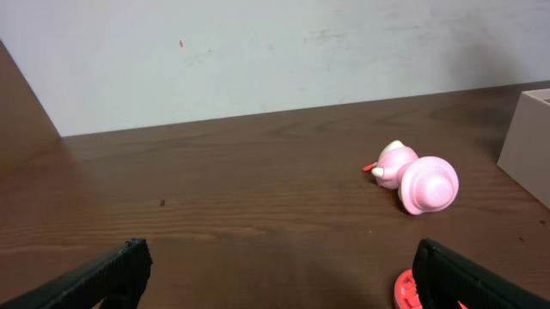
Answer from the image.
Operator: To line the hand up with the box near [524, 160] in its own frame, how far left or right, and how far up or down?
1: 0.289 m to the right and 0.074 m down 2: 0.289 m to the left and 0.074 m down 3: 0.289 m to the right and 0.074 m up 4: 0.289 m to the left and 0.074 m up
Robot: 1
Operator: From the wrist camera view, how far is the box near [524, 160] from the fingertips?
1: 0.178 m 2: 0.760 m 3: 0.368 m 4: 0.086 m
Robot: 3
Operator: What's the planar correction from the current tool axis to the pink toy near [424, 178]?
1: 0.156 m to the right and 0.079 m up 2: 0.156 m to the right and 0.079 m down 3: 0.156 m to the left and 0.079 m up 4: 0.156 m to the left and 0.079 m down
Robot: 2
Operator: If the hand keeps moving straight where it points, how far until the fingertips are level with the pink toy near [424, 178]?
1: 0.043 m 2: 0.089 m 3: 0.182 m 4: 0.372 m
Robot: 3
